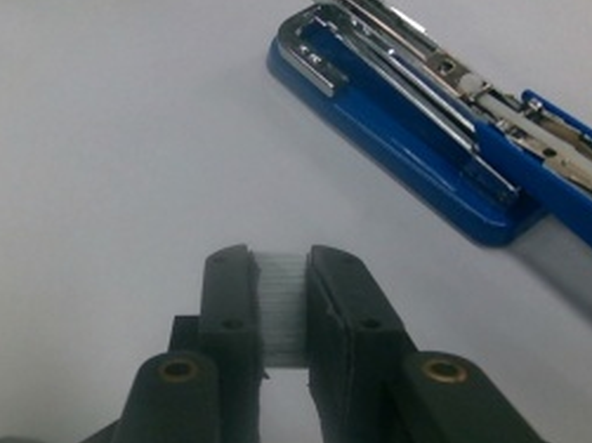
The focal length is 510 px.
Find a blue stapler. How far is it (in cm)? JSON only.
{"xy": [498, 159], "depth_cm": 16.8}
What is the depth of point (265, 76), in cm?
23.1
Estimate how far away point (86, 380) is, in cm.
17.1
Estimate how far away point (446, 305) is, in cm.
17.0
